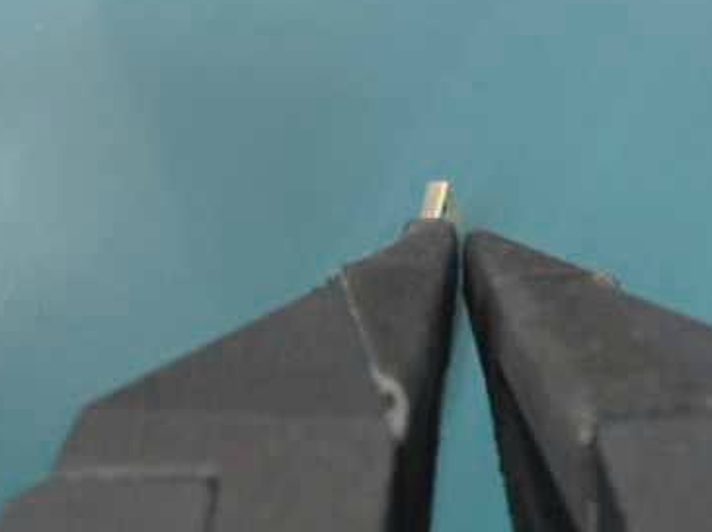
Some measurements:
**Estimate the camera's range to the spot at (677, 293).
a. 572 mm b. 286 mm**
b. 286 mm

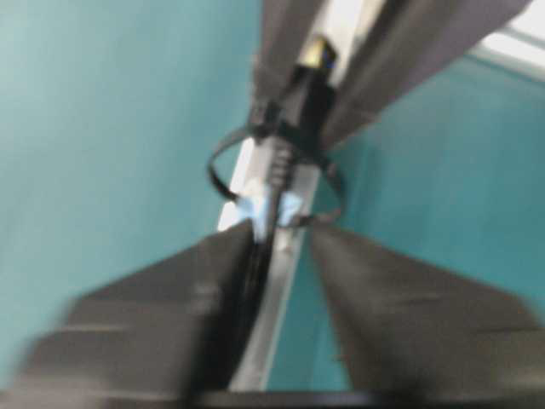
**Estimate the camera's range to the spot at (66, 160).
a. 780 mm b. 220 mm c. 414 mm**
b. 220 mm

